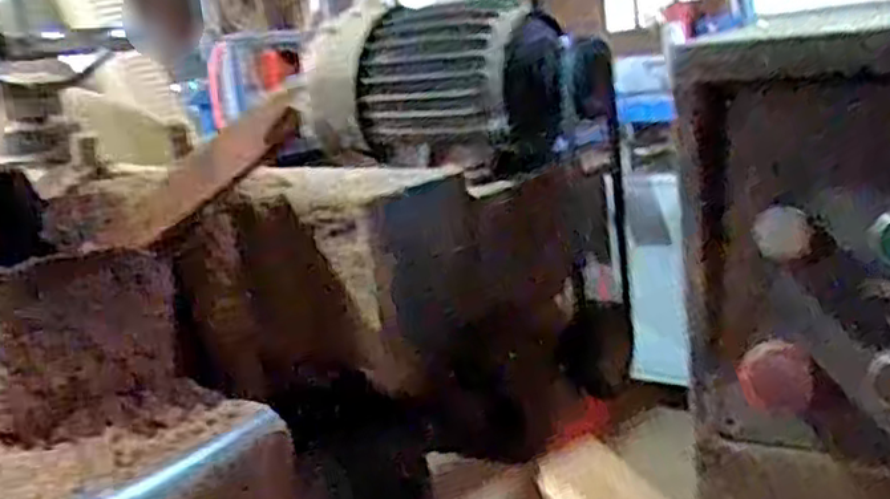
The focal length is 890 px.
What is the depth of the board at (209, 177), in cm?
60.1
